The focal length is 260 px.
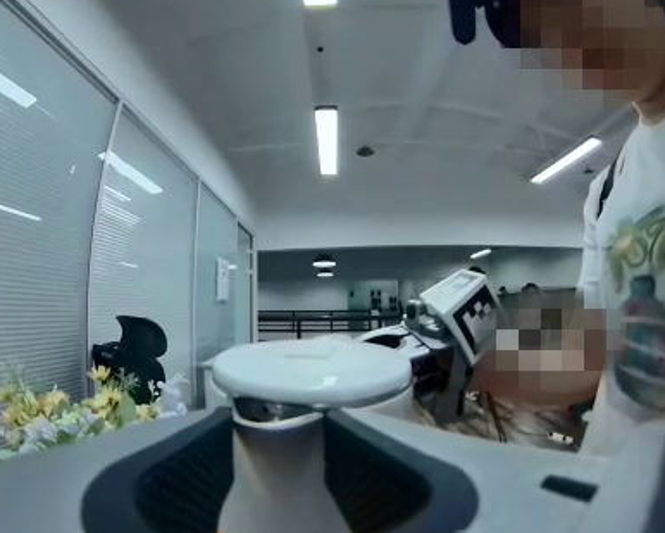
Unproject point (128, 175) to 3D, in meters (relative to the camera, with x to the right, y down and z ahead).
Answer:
(-1.170, -0.566, 1.198)

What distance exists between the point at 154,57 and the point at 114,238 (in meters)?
1.46

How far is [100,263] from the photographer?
978 millimetres

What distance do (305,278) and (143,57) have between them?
14.089 ft

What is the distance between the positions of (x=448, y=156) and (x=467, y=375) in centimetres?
473.4

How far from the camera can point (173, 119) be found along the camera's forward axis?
1.70 metres

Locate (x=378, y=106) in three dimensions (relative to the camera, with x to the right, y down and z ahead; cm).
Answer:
(62.6, -200.8, 305.6)

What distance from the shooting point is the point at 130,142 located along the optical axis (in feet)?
3.91

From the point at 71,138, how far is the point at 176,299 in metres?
1.28

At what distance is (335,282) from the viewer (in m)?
5.12

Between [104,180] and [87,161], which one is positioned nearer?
[87,161]

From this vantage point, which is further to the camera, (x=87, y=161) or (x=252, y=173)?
(x=252, y=173)

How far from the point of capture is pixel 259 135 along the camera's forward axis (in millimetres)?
3211

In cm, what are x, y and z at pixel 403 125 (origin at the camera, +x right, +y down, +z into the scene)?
(103.1, -194.2, 341.2)

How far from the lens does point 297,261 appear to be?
5.08 m

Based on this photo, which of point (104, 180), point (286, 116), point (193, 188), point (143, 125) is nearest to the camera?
point (104, 180)

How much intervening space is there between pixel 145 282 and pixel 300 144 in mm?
2781

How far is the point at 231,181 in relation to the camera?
312.3 centimetres

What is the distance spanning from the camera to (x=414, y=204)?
422.6cm

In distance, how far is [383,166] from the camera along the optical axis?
4166mm

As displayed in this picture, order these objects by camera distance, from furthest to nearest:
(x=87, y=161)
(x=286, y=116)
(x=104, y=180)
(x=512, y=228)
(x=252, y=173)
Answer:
(x=512, y=228) → (x=252, y=173) → (x=286, y=116) → (x=104, y=180) → (x=87, y=161)

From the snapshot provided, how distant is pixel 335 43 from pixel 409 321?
9.551ft

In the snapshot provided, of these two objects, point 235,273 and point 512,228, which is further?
point 512,228
